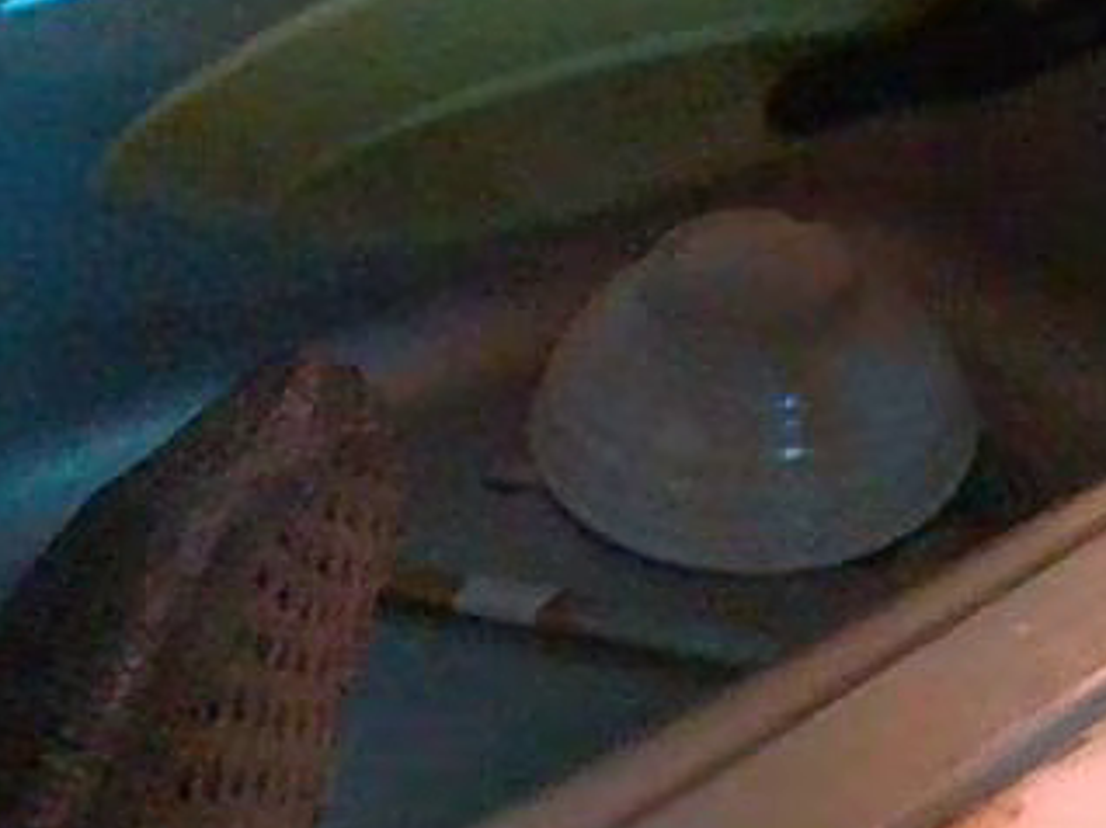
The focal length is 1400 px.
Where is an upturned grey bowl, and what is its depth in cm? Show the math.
Location: (756, 394)
Edges: (605, 290), (901, 537)
Span in pixels = √((901 - 605)² + (537 - 290)²) = 386 px
True span ≈ 13.1 cm
Depth = focal length × true span / span in pixels = 1400 × 13.1 / 386 = 47.5 cm
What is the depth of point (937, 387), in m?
0.475
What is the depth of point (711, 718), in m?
0.163
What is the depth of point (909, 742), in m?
0.157
